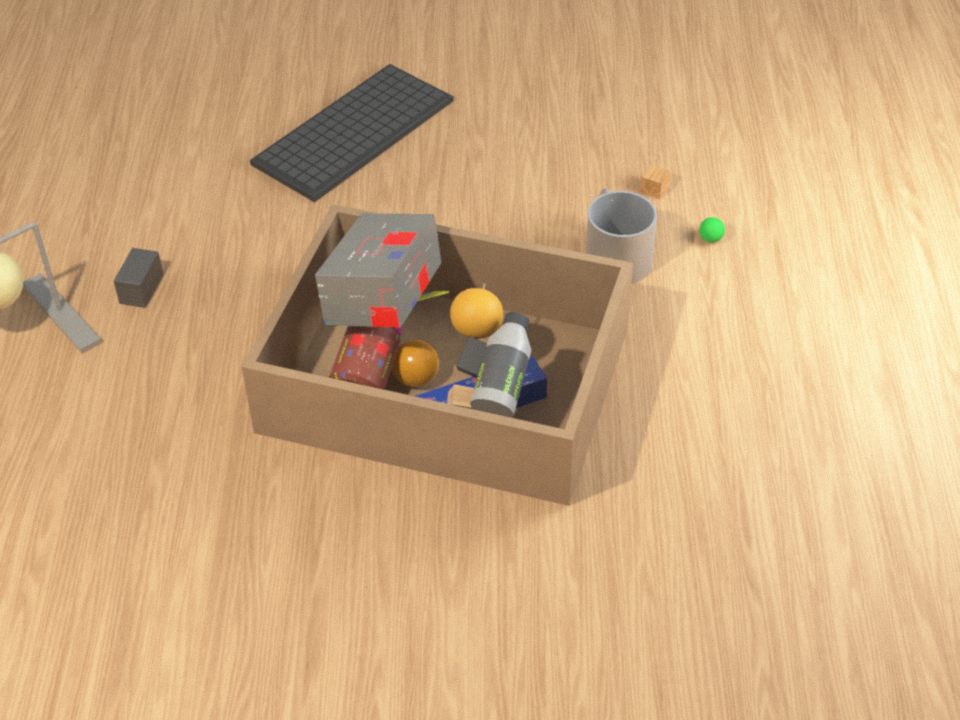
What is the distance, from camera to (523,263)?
1.957 metres

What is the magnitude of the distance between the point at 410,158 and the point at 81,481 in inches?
27.78

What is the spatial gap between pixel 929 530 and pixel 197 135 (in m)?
1.194

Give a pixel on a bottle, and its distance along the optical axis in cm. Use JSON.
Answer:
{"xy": [503, 368], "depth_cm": 179.2}

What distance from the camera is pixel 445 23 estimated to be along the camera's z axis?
2.480 m

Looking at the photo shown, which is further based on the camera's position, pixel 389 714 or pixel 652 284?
pixel 652 284

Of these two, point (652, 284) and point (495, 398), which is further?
point (652, 284)

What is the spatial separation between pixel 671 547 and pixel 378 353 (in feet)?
1.376

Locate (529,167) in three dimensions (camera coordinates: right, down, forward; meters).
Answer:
(0.072, -0.279, 2.232)

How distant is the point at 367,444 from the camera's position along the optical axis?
1841 mm

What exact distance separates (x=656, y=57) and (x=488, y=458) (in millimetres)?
894

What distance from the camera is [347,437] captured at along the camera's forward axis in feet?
6.044

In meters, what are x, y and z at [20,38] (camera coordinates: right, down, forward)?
(-0.735, -0.514, 2.466)

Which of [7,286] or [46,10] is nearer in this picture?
[7,286]

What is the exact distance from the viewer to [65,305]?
2.032 metres

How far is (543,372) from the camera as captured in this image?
1901mm

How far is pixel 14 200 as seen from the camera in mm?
2196

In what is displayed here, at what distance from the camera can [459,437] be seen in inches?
70.03

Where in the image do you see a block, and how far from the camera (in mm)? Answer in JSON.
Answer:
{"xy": [138, 277], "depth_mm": 2020}
